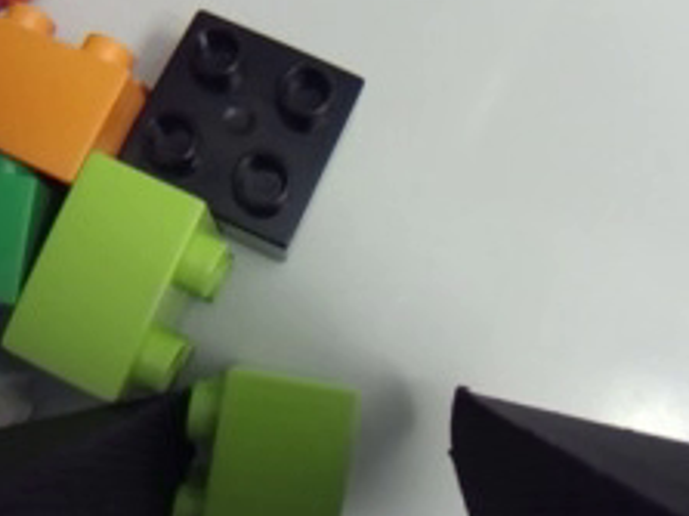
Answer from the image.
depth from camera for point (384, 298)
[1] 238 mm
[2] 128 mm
2
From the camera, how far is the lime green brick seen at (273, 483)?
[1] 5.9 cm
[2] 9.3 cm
2
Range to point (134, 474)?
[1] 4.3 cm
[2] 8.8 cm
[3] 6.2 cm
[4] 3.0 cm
2
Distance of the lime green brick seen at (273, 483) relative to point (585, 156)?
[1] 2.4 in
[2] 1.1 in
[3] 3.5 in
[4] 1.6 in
3
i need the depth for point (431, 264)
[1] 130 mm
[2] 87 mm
1
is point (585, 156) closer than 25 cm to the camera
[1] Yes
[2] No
1
